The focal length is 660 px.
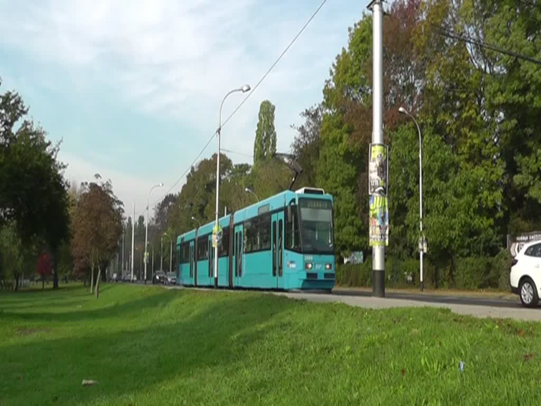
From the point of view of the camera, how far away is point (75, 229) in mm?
47031

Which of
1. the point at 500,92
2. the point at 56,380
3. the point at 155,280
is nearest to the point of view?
the point at 56,380

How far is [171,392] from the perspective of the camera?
27.1 feet

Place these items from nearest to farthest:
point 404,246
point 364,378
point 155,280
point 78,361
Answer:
point 364,378 < point 78,361 < point 404,246 < point 155,280

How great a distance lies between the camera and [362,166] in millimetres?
49688

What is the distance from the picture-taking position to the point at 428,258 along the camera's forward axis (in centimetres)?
4088

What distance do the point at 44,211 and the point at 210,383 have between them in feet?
78.9

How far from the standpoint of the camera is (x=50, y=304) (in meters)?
38.5

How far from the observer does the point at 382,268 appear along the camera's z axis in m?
17.1

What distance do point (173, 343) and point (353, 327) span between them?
457 centimetres

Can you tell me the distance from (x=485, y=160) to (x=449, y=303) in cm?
2405

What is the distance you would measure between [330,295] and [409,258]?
25.2 metres

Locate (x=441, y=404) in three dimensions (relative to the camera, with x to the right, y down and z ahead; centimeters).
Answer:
(138, 162, 532)

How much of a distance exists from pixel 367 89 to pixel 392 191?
10.2 m

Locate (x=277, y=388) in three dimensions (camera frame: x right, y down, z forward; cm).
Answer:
(7, 208, 739)

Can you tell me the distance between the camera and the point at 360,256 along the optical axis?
163ft

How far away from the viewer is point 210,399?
7.42 metres

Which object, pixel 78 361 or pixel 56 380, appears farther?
pixel 78 361

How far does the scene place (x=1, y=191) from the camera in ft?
89.1

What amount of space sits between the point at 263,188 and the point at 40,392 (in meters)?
55.0

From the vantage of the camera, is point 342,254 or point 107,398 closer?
point 107,398

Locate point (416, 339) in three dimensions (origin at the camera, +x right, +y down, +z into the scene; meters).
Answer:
(1.81, 1.69, 8.19)

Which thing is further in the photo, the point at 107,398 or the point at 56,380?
the point at 56,380
